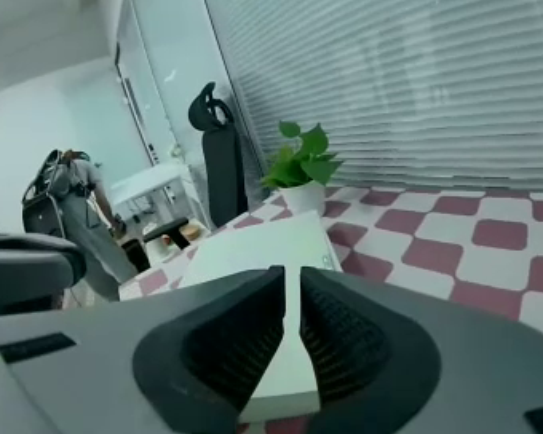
Query: distance from camera to the surface at (377, 248), in centimetres?
Result: About 39.5 centimeters
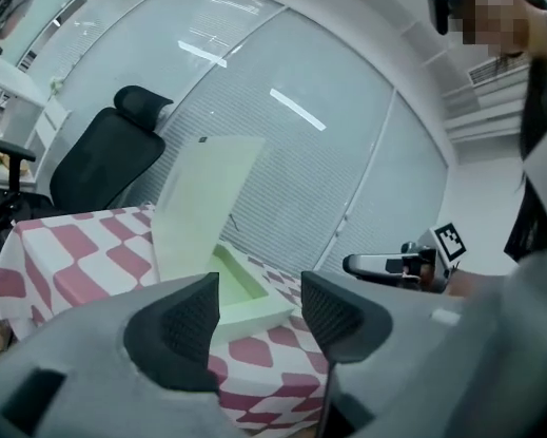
Query: distance from camera to the surface at (265, 302), in centimetres?
Result: About 32.1 centimeters
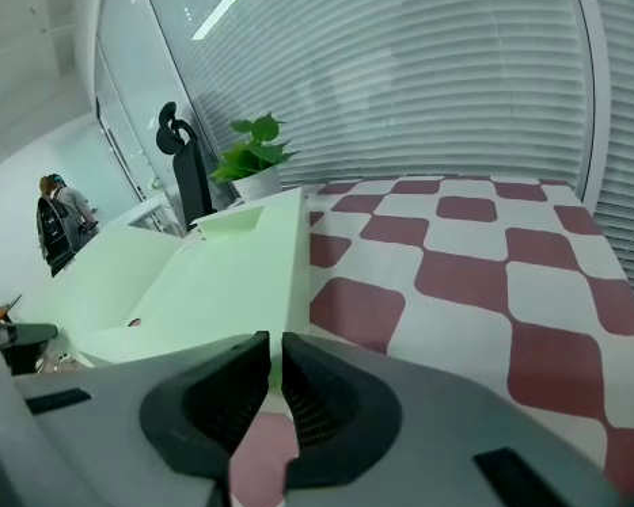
Query: distance from camera to the surface at (341, 96), in centimetres?
Result: About 38.4 centimeters
